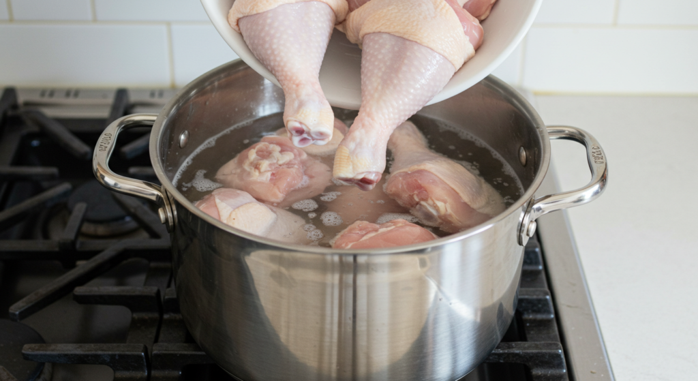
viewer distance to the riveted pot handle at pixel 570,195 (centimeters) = 55.6
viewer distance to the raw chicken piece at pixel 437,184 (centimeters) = 64.9
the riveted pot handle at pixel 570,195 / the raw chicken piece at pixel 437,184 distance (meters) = 0.118
